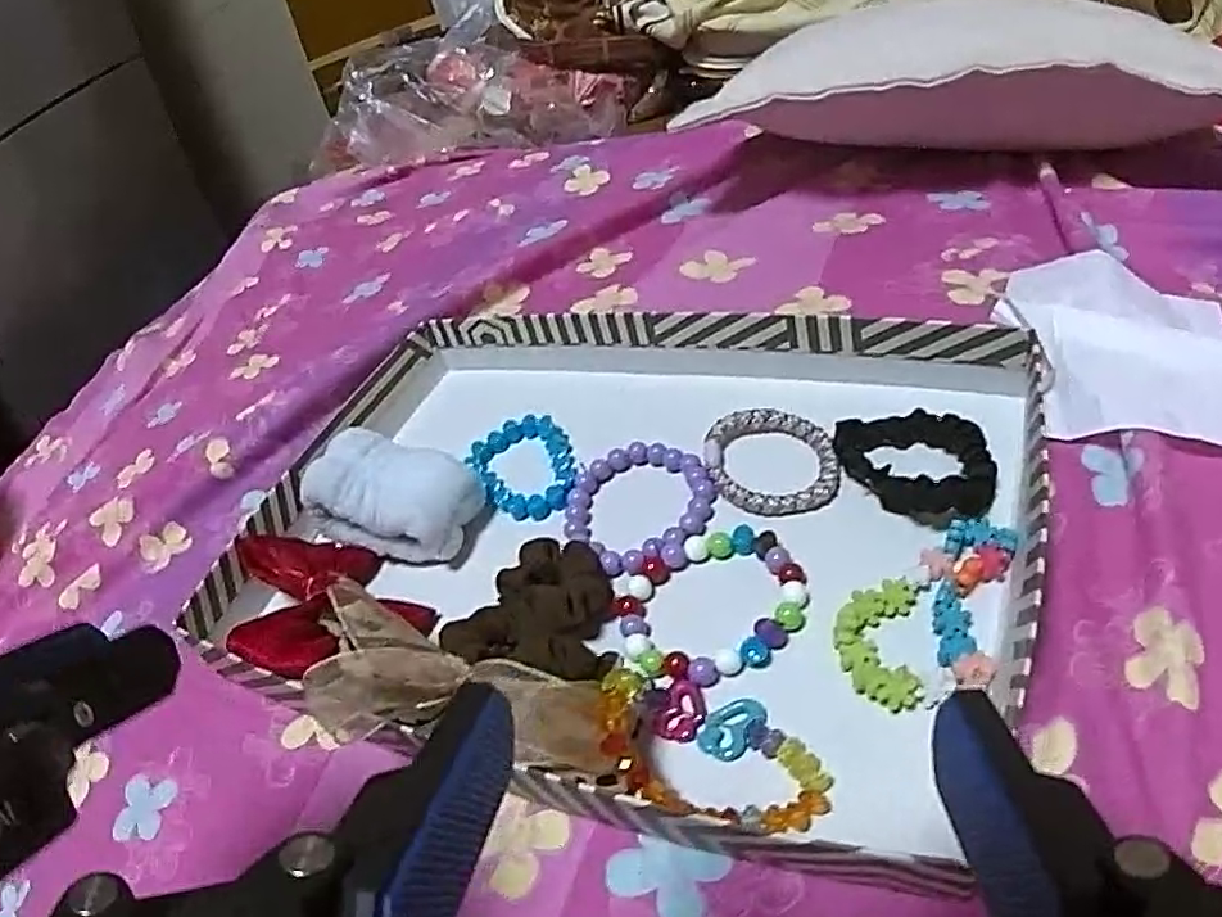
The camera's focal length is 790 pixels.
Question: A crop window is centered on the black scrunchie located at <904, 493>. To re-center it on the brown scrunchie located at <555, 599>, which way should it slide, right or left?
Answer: left

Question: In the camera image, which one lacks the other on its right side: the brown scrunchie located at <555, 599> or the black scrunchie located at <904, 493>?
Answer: the black scrunchie

